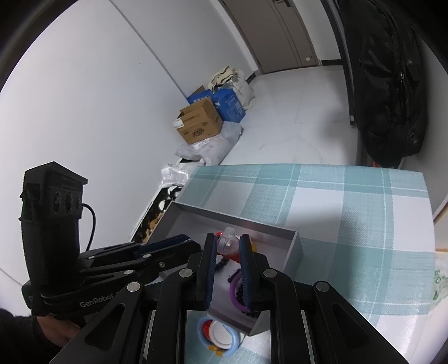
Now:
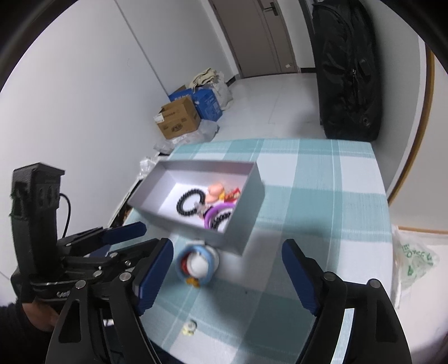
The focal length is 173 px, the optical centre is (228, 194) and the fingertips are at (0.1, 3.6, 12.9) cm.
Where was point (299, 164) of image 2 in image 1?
[345, 207]
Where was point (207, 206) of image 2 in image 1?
[234, 268]
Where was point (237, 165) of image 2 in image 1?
[272, 229]
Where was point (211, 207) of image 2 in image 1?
[239, 271]
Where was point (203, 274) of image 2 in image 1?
[227, 345]
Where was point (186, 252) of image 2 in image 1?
[209, 320]
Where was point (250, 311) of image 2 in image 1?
out of view
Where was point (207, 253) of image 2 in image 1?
[232, 329]
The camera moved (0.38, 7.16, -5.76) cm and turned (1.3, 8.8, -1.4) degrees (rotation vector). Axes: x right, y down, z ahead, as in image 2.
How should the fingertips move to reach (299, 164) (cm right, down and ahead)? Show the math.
Same point in image 1: (345, 207)
Lens distortion: too large to triangulate
Depth by eye ≈ 25.5 cm
Right of the camera ≈ 11.3 cm
Down from the camera ≈ -4.8 cm
From the fingertips = (right, down, depth) - fingertips = (11.3, -4.8, 25.5) - (0.1, 3.6, 12.9) = (11.2, -8.4, 12.6) cm
Between the fingers? no
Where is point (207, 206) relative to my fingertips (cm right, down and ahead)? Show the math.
Same point in image 1: (234, 268)
Lens distortion: small
Without the rotation = (234, 268) rotated by (-1.3, -8.8, 1.4) degrees = (205, 273)
Parallax in y = 273 - 206 = 67 px
Pixels from centre = 273 - 194 = 79 px
Depth = (focal length * move down - pixels from centre * move ahead) / parallax = (173 * 7.16 - 79 * (-5.76)) / 67 = (1238.68 - (-455.04)) / 67 = 1693.72 / 67 = 25.3 cm
Right of the camera = (x - centre x) * depth / focal length = (207 - 228) * 25.3 / 173 = -3.1 cm
Down from the camera = (y - centre y) * depth / focal length = (206 - 194) * 25.3 / 173 = 1.8 cm
From the fingertips = (right, down, depth) - fingertips = (-3.1, 1.8, 25.3) - (0.1, 3.6, 12.9) = (-3.2, -1.8, 12.4) cm
Between the fingers? no
